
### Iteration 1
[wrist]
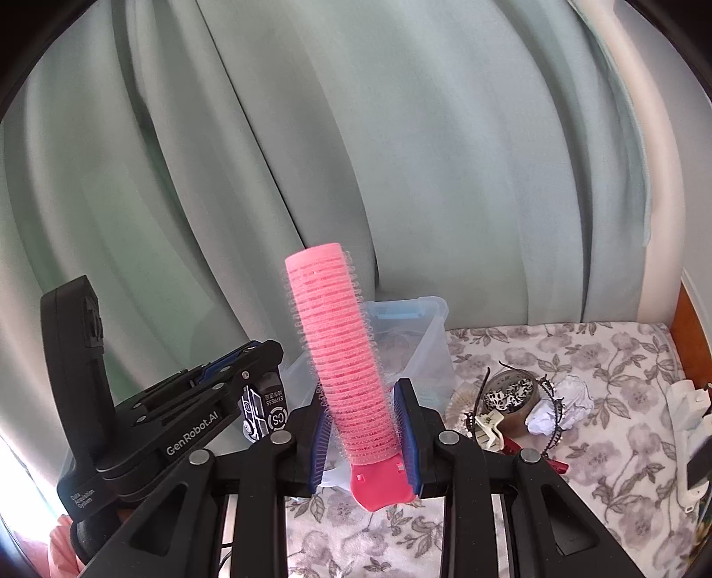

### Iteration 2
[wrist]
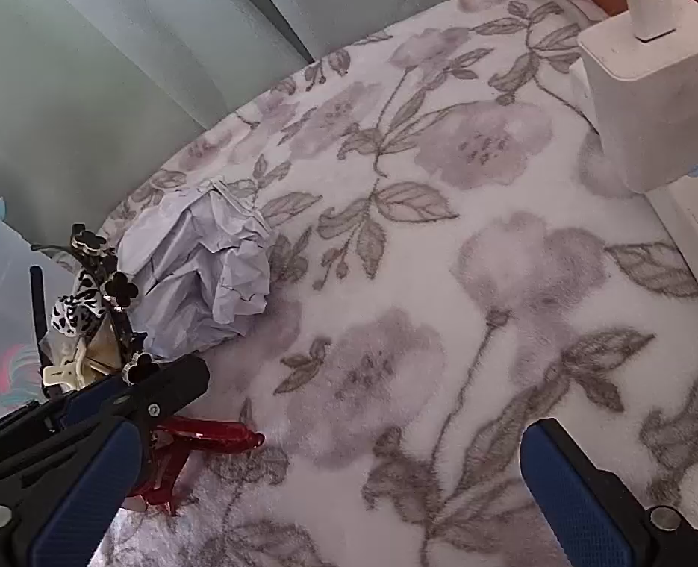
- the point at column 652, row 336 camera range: 126 mm
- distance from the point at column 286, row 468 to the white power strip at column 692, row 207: 183 mm
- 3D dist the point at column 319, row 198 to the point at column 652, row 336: 191 mm
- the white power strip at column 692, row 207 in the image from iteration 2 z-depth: 113 mm
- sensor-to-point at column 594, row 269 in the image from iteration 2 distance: 149 mm
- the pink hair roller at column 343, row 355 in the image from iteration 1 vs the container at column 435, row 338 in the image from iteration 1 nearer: the pink hair roller
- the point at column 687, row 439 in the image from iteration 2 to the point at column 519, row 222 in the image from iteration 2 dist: 107 mm
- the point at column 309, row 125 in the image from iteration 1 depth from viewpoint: 360 mm
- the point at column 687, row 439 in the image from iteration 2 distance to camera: 104 mm
